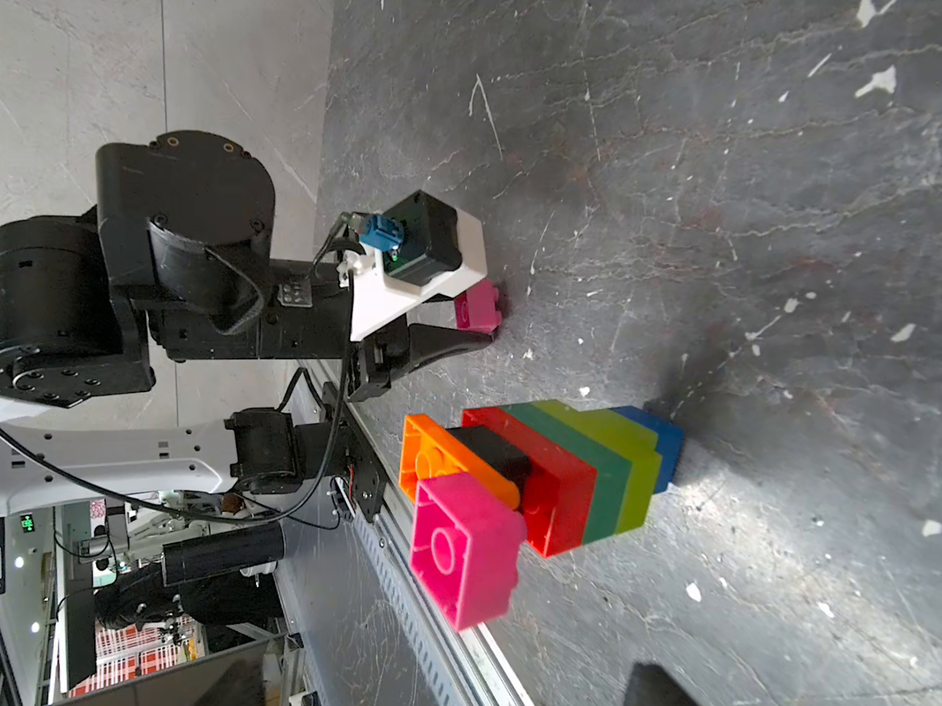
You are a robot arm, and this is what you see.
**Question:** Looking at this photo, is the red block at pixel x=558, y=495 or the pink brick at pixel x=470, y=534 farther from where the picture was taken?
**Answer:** The red block

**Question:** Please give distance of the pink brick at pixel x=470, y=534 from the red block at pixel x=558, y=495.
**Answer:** 2.0 inches

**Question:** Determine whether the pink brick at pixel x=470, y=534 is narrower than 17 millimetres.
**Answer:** No

